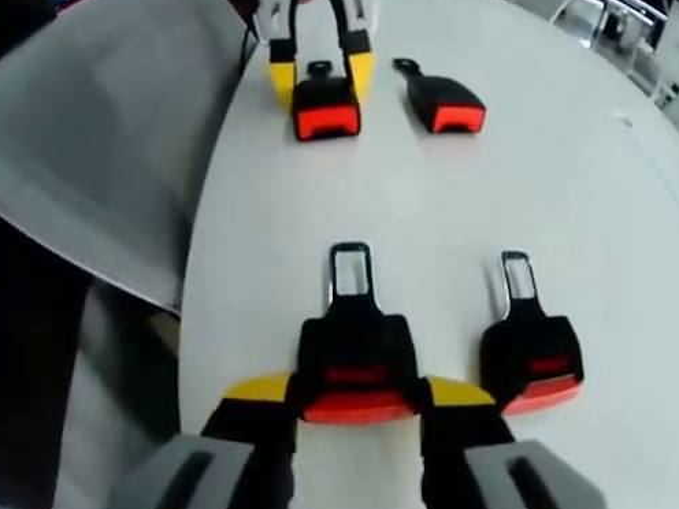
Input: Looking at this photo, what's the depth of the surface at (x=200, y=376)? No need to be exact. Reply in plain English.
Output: About 0.13m from the camera.
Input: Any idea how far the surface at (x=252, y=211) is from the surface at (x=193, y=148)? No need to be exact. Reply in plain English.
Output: ~0.12m
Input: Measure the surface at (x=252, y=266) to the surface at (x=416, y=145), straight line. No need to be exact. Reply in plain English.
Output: approx 0.15m
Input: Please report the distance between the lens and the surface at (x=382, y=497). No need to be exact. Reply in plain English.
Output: That's 0.10m.
